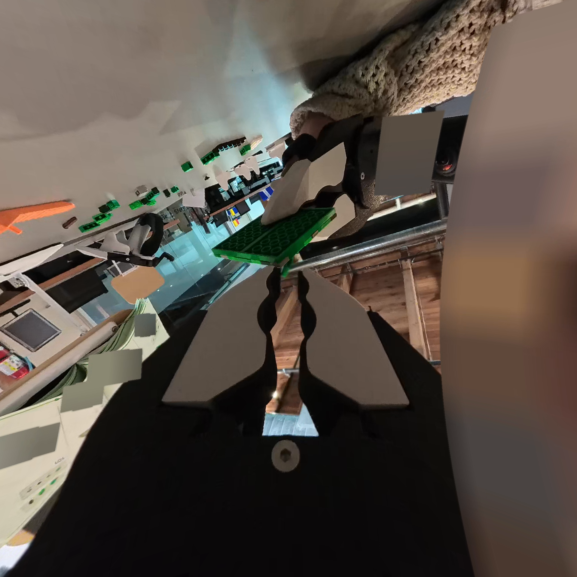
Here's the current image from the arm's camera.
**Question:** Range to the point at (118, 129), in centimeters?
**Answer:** ~13.1 centimeters

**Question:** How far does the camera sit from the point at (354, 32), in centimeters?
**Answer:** ~16.2 centimeters

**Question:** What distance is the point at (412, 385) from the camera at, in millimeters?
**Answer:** ~68 millimeters

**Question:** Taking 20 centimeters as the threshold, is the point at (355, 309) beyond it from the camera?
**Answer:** no

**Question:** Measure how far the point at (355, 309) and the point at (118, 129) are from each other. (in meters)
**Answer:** ~0.155 meters

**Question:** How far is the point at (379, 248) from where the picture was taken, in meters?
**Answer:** ~3.940 meters

